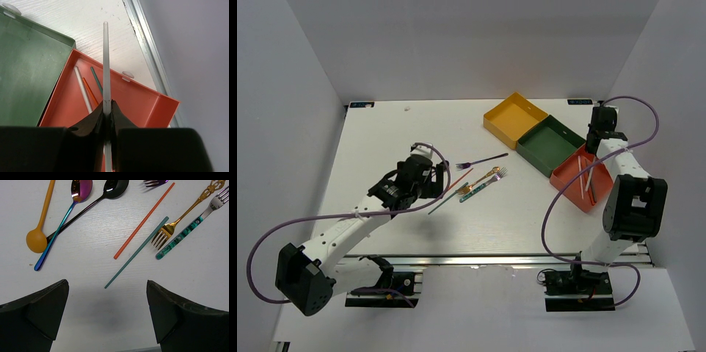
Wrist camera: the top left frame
Question: What's the range from the camera to the shallow red-orange square tray at <139, 102> (inches)?
Answer: 10.9

Question: For this image, determine the depth of the point at <147, 115>. I need it in inches.
Answer: 11.2

Question: Camera-wise, the point at <33, 32> or the point at <193, 106>, which is closer?
Answer: point at <33, 32>

Question: Which has more distance from the camera: the point at <141, 106> or the point at <176, 106>?
Answer: point at <141, 106>

